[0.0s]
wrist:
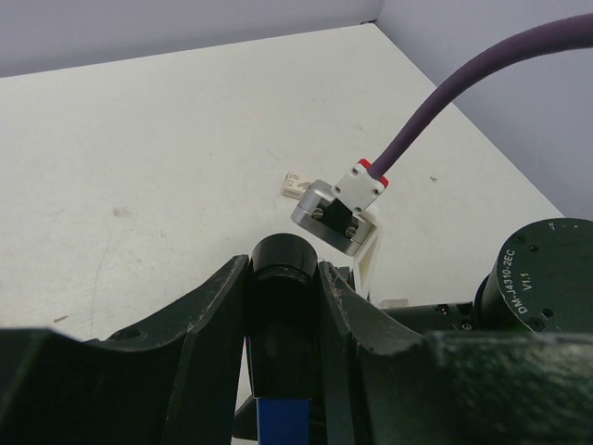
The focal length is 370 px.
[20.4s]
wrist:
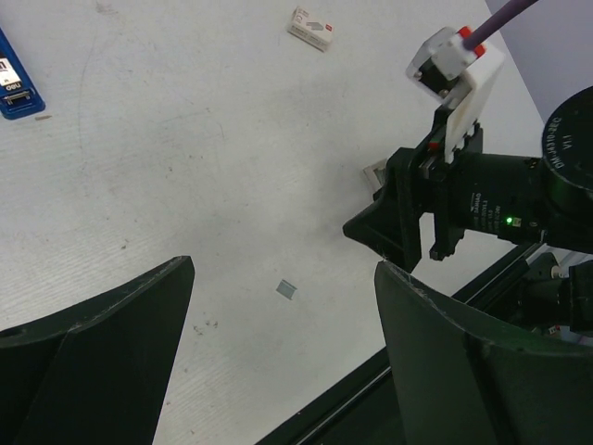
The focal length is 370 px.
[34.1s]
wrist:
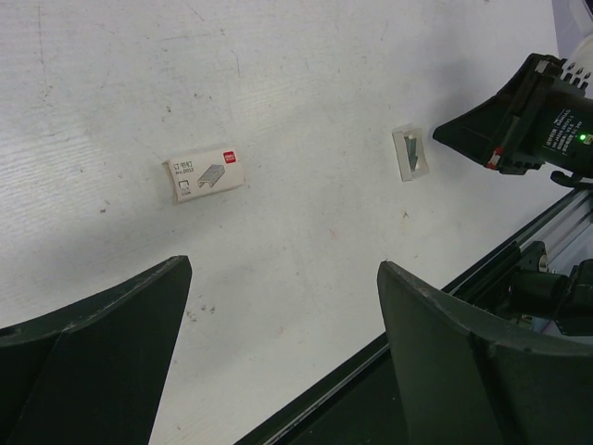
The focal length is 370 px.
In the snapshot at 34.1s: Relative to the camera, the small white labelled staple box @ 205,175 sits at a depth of 26.1 cm.
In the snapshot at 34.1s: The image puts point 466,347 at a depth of 7.2 cm.
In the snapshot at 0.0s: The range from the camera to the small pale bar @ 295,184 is 47.9 cm.
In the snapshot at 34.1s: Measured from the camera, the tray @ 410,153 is 39.7 cm away.
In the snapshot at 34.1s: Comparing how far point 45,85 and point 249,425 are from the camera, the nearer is point 45,85.
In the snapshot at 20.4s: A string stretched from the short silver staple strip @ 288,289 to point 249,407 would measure 11.6 cm.
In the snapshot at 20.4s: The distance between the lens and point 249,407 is 33.7 cm.
